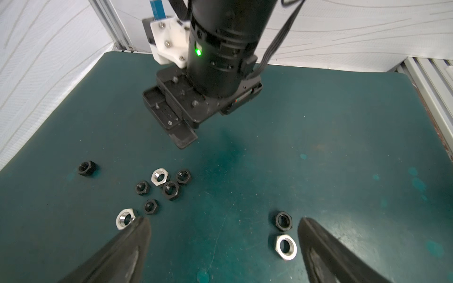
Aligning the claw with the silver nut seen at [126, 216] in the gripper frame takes 132 millimetres left and 99 millimetres down.
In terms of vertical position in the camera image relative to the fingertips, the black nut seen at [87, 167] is further up.
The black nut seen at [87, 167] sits 269 millimetres from the gripper's fingertips.
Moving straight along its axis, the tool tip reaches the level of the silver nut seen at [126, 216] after 84 millimetres.
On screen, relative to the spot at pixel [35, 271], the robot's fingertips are higher.
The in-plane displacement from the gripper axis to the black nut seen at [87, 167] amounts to 218 millimetres left and 67 millimetres down.
